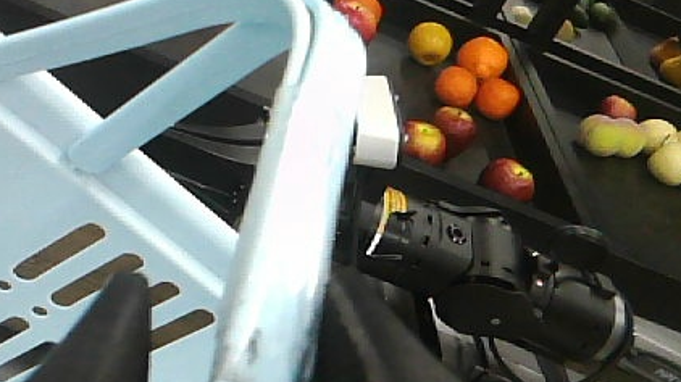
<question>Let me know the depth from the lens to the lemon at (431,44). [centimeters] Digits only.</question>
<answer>149.7</answer>
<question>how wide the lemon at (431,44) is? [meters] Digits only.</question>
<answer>0.080</answer>
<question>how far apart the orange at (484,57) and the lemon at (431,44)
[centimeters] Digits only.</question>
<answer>10.7</answer>
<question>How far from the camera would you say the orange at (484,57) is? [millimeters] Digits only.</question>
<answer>1511</answer>
